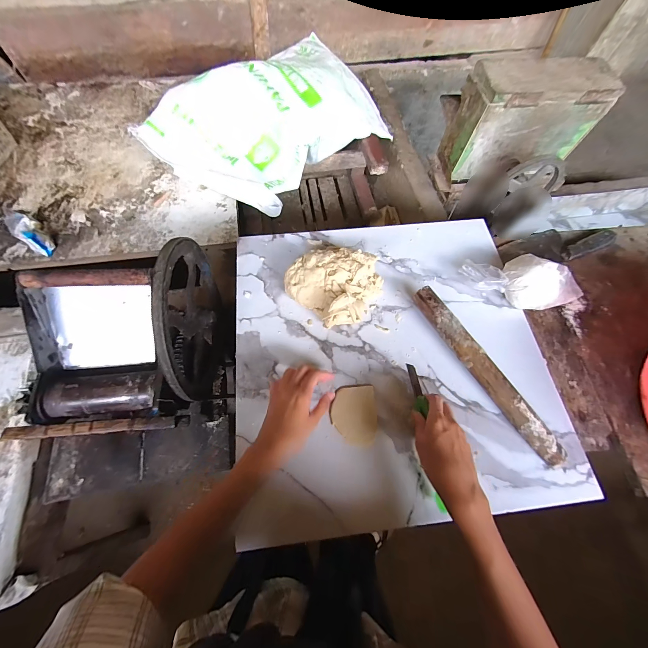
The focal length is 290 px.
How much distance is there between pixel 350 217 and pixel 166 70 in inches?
34.52

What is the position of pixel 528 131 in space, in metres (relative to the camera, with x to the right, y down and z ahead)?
(0.537, -0.505, 0.758)

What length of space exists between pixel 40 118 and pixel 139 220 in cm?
58.7

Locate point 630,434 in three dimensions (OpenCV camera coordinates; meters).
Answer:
(0.466, 0.168, 0.439)

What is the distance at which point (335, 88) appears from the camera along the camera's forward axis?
31.98 inches

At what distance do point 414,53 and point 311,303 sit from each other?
56.03 inches

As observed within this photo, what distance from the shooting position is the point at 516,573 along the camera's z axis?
279 mm

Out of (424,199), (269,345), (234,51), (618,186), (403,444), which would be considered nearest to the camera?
(403,444)

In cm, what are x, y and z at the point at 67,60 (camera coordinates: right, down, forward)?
(-90.2, -92.6, 101.4)

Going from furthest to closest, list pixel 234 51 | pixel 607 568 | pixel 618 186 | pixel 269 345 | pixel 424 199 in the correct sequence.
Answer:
1. pixel 618 186
2. pixel 607 568
3. pixel 234 51
4. pixel 424 199
5. pixel 269 345

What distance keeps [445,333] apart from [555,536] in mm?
1643

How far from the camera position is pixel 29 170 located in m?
0.86

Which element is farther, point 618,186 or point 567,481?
point 618,186

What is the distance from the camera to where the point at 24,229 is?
2.410 feet

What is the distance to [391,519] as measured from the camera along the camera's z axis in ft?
1.24

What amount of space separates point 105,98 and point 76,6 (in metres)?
0.24

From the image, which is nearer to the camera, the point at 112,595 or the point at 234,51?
the point at 112,595

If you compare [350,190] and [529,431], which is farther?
[350,190]

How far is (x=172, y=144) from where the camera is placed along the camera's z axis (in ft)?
2.62

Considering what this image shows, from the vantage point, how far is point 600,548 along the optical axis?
1.24m

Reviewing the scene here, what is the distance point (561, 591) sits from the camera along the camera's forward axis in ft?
4.45

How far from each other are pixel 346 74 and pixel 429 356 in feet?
2.97

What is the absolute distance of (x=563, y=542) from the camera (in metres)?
1.35
